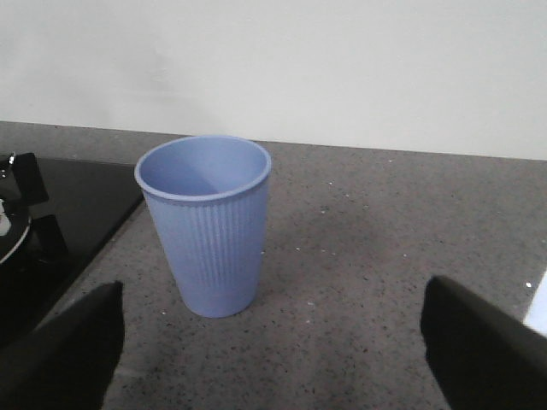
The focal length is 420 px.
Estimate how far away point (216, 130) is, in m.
0.546
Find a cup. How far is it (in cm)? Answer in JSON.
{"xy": [203, 184], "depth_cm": 29.5}
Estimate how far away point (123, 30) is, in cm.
49.7
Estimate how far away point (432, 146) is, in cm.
51.1
